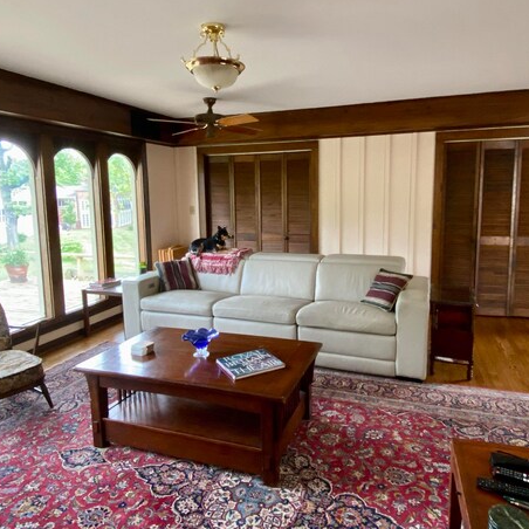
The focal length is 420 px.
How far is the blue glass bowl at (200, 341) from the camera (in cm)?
256.4
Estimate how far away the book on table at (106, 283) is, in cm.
441.8
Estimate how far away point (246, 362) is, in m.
2.39
